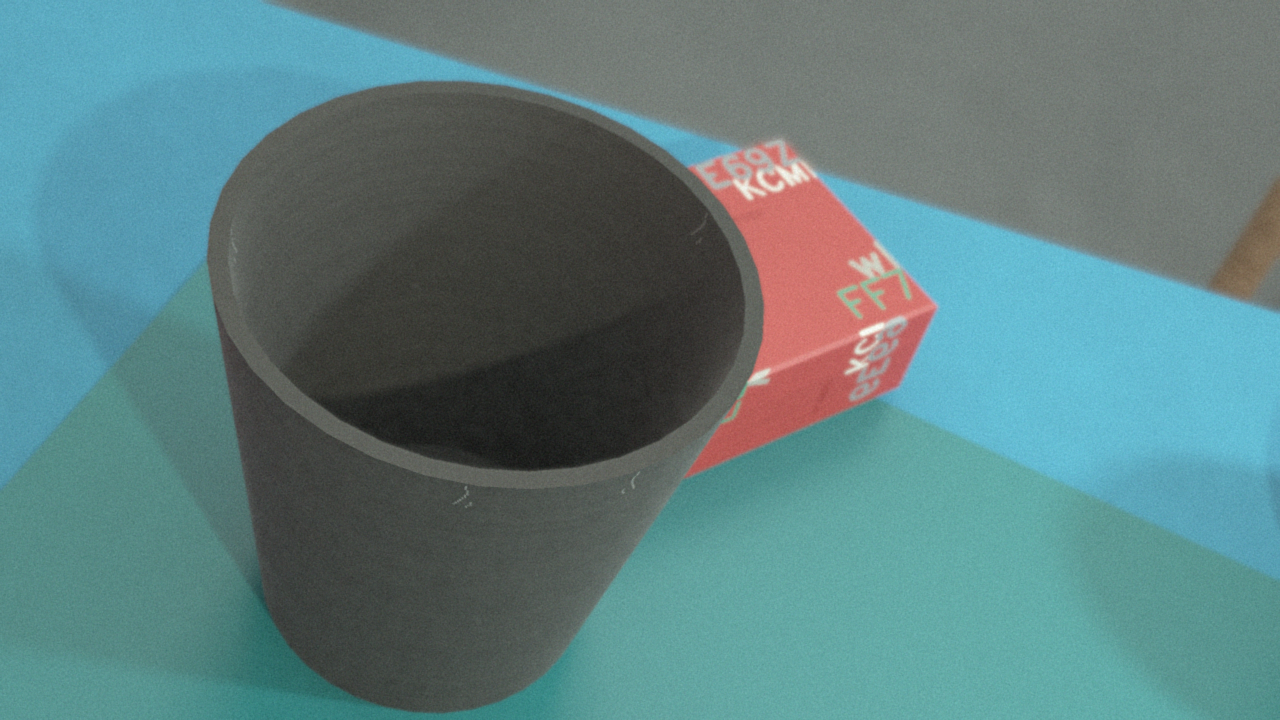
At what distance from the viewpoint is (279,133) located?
0.914ft

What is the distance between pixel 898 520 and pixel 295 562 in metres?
0.130

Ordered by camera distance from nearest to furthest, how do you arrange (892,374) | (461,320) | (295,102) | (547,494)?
(547,494)
(461,320)
(892,374)
(295,102)

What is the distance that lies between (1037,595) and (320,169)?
0.533 ft

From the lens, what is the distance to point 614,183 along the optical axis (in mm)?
300

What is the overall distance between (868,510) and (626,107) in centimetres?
129.7

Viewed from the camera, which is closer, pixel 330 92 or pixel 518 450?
pixel 518 450

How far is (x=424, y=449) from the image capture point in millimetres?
341

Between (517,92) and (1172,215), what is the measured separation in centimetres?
149.4

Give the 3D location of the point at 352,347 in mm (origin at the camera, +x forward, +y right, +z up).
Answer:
(319, -50, 2)

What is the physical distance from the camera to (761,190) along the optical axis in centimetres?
37.5

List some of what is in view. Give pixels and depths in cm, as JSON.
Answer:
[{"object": "cup", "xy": [472, 350], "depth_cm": 32.8}]

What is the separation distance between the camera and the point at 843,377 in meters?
0.363

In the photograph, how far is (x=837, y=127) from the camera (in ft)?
5.498

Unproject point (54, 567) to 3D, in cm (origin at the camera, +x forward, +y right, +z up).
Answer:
(31.2, -10.0, -3.5)

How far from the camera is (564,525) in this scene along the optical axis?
256 millimetres

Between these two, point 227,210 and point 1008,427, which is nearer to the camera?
point 227,210

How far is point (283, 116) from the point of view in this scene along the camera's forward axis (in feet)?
1.310
